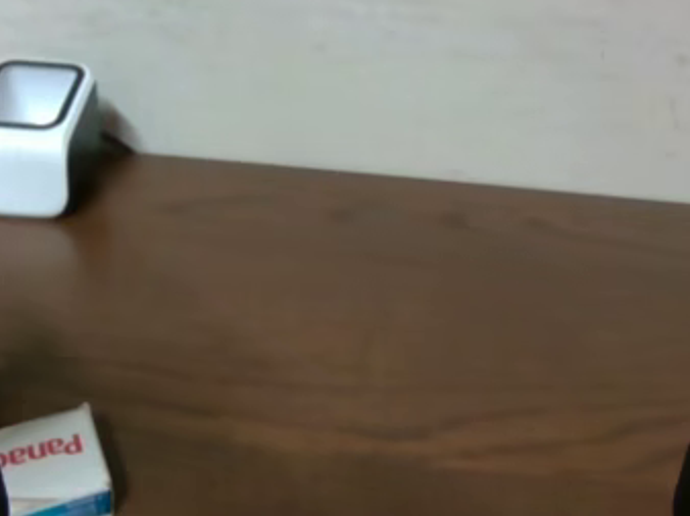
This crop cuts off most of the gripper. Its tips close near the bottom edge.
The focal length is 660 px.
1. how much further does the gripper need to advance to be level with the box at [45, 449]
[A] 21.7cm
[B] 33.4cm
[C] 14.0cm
C
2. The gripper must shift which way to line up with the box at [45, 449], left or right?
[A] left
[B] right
A
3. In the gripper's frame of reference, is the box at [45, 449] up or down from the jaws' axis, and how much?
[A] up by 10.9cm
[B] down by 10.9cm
B
